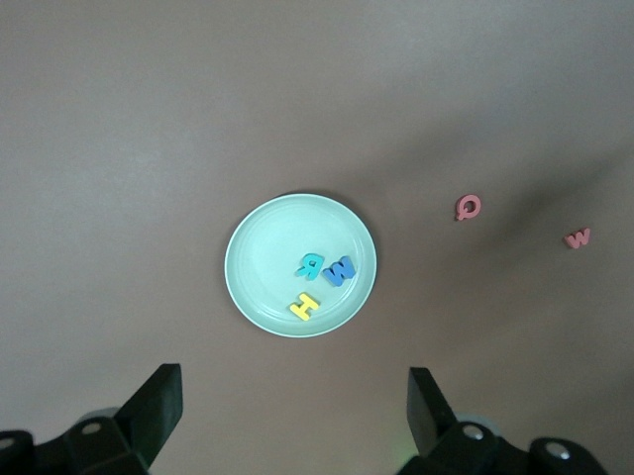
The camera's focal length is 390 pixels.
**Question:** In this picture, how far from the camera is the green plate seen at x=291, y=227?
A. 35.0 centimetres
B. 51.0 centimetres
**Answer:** B.

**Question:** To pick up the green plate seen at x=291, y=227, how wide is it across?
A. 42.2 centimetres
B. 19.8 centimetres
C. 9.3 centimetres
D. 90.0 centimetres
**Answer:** B.

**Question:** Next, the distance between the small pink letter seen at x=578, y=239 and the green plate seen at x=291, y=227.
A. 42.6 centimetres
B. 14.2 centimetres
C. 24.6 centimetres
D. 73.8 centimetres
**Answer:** A.

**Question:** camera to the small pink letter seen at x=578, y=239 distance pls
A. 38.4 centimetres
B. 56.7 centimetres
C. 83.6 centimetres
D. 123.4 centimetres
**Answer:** B.

